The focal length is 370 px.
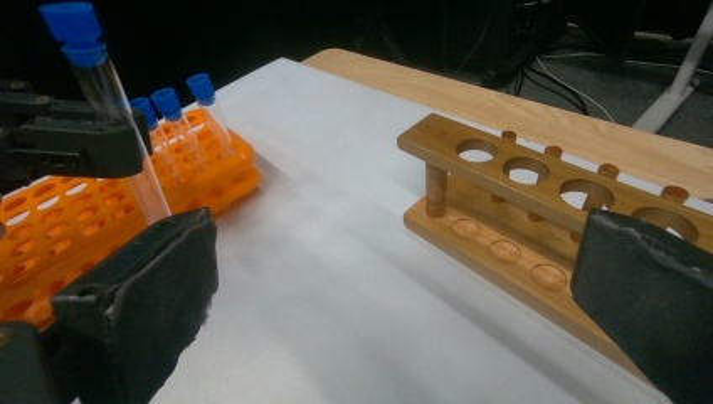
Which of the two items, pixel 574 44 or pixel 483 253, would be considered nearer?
pixel 483 253

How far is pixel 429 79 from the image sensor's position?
0.492 meters

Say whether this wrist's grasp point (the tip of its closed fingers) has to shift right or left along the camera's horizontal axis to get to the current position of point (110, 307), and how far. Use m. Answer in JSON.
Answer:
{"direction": "left", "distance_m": 0.046}

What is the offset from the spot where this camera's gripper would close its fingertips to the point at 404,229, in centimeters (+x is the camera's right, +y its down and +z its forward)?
(2.9, 1.5, 17.2)

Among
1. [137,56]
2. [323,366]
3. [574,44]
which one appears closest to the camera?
[323,366]

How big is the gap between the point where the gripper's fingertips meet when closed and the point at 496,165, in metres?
0.107

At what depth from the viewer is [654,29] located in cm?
166.1

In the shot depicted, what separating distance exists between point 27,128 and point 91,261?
16.0 centimetres

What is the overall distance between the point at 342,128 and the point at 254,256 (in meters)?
0.179

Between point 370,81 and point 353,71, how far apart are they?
47mm

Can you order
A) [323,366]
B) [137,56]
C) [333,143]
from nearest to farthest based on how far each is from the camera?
[323,366] → [333,143] → [137,56]

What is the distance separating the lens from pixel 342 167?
1.157 ft

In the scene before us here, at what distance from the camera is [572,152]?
0.347m

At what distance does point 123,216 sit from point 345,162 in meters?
0.192

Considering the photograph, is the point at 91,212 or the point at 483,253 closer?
the point at 483,253

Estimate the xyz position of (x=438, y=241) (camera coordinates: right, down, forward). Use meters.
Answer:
(0.059, 0.029, 0.262)

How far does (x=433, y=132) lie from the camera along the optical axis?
0.224 m

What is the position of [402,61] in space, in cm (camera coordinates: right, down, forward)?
(19.4, -57.9, 151.2)

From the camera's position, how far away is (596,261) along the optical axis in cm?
7.9

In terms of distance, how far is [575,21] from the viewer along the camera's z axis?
1695mm

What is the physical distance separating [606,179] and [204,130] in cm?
32.0

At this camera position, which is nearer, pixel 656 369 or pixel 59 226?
pixel 656 369

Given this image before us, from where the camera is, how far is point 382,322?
0.764 feet

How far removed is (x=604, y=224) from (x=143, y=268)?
0.293 feet

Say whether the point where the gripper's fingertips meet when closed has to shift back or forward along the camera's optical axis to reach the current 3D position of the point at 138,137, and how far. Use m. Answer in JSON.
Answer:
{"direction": "forward", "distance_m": 0.051}

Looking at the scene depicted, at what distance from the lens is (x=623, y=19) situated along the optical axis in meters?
1.300

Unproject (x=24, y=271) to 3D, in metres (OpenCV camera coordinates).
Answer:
(-0.229, 0.049, 0.251)
